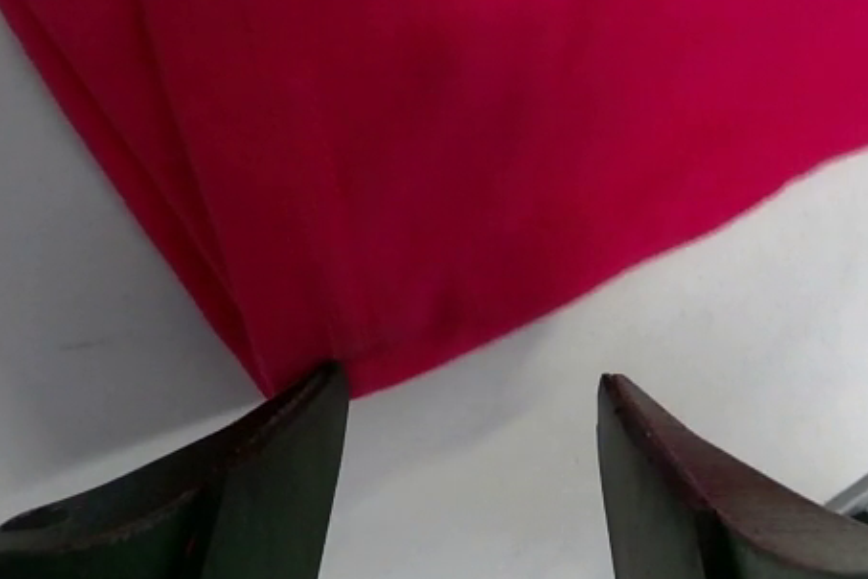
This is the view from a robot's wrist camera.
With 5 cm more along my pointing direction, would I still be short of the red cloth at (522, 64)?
no
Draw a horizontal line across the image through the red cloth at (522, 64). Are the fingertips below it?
yes
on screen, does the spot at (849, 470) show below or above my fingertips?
below
